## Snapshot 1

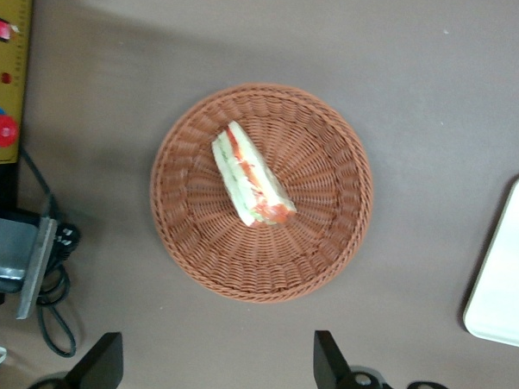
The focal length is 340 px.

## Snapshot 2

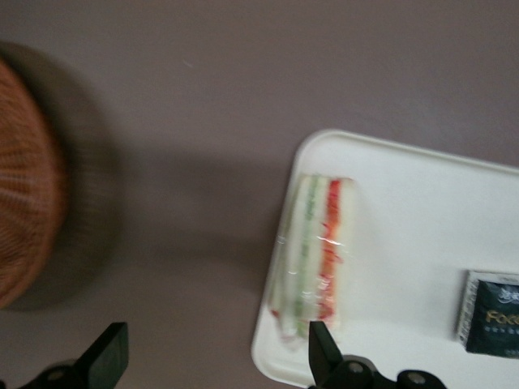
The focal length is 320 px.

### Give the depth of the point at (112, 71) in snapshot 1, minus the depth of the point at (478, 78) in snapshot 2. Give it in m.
0.205 m

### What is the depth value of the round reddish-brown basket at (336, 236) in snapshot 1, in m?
approximately 0.472 m

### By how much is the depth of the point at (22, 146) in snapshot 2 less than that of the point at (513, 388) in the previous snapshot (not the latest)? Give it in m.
0.233 m

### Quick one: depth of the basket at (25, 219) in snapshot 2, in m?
approximately 0.305 m

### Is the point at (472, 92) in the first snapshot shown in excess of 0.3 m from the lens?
yes

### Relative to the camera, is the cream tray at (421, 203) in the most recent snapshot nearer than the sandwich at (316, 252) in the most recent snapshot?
no

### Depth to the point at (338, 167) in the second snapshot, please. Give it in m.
approximately 0.301 m

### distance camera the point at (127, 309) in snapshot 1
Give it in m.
approximately 0.540 m

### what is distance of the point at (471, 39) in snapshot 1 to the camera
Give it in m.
approximately 0.453 m

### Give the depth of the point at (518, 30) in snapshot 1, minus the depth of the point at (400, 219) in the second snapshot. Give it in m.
0.147 m

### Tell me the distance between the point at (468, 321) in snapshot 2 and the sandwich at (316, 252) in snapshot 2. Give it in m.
approximately 0.167 m

